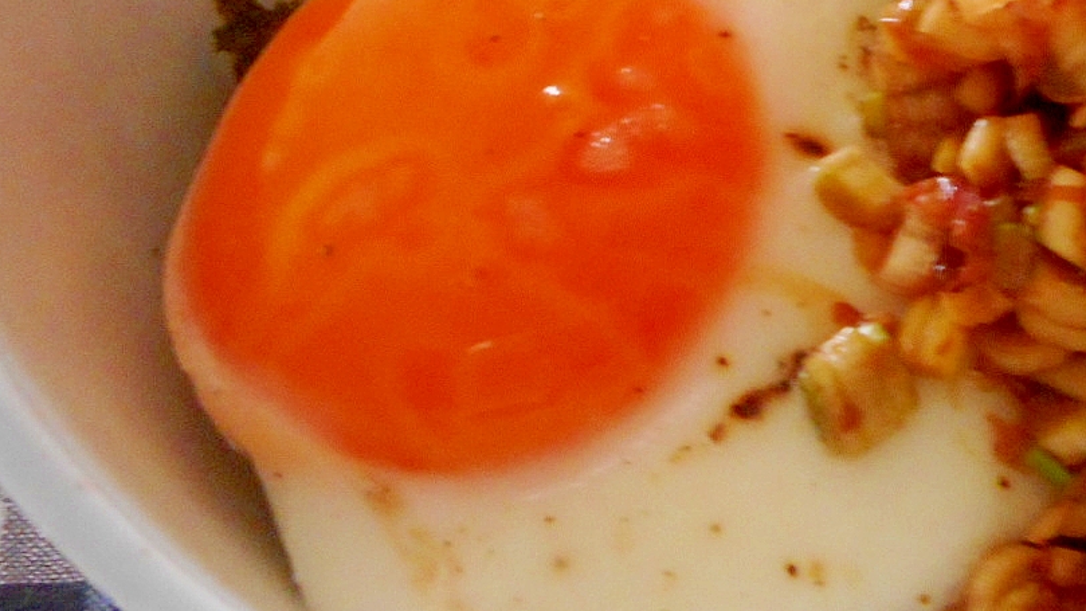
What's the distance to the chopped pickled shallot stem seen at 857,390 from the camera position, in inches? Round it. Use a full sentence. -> Seen from the camera, the chopped pickled shallot stem seen at 857,390 lies at a depth of 5 inches.
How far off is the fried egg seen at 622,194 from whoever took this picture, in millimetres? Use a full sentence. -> The fried egg seen at 622,194 lies at roughly 136 millimetres from the camera.
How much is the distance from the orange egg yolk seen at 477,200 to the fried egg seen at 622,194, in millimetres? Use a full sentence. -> As the crow flies, the orange egg yolk seen at 477,200 to the fried egg seen at 622,194 is 10 millimetres.
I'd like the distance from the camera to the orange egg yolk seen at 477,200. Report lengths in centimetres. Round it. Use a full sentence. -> The orange egg yolk seen at 477,200 lies at roughly 14 centimetres from the camera.
